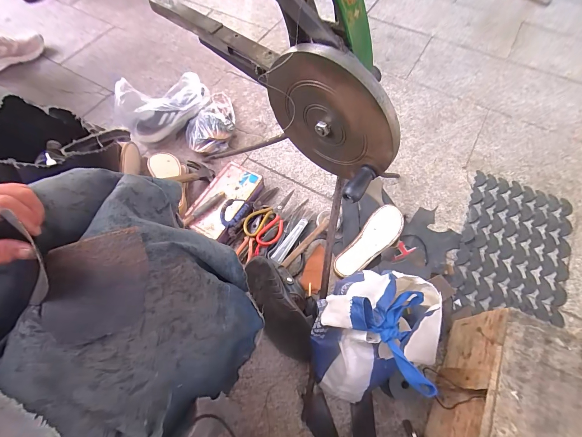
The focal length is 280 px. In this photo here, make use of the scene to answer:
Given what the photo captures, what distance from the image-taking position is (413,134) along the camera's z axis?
88.0 cm

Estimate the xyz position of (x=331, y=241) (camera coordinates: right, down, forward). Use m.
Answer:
(0.067, 0.038, 0.463)

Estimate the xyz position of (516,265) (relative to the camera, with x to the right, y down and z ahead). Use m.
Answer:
(0.542, 0.114, 0.672)

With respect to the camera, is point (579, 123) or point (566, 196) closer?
point (566, 196)

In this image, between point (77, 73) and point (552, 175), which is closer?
point (552, 175)

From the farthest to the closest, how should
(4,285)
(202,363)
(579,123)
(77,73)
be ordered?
1. (77,73)
2. (579,123)
3. (202,363)
4. (4,285)

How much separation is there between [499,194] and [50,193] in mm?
947

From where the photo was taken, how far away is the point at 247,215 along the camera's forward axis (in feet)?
2.43

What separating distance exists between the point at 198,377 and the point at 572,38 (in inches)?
61.52

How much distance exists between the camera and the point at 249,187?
0.77m

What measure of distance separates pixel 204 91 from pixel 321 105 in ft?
2.65

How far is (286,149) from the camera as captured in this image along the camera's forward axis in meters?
0.88

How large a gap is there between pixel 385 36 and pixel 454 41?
24.2 cm

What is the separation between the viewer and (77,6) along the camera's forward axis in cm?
140.9

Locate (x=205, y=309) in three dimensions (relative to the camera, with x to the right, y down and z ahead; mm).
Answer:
(-115, 122, 376)

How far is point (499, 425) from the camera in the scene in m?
0.37

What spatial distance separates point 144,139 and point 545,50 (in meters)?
1.40

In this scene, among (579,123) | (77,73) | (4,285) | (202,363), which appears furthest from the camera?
(77,73)

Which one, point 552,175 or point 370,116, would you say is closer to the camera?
point 370,116

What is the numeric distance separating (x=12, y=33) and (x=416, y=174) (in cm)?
191.2

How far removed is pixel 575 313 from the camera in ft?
2.01

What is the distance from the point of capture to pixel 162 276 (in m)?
0.30

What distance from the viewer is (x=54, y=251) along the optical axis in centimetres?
27.3
